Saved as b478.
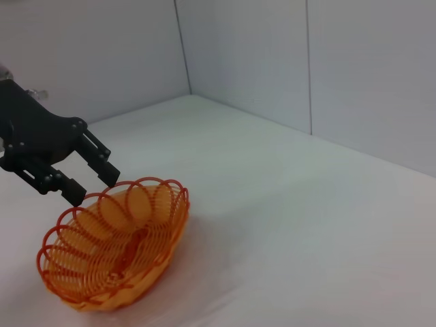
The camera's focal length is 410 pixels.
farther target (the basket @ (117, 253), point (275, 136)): point (275, 136)
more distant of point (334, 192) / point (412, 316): point (334, 192)
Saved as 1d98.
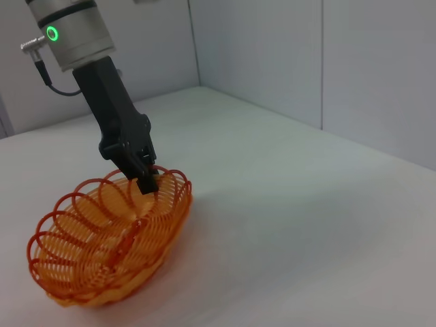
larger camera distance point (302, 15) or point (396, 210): point (302, 15)
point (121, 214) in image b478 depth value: 43.9 centimeters
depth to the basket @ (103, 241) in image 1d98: 39.1 centimeters
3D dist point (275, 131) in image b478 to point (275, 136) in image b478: 2.3 centimeters
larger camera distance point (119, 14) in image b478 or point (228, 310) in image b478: point (119, 14) in image b478
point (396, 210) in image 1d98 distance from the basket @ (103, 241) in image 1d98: 28.9 centimeters
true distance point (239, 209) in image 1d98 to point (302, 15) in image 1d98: 29.5 centimeters
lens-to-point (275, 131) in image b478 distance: 66.6 centimeters
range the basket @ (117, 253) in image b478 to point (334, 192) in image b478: 24.7 centimeters
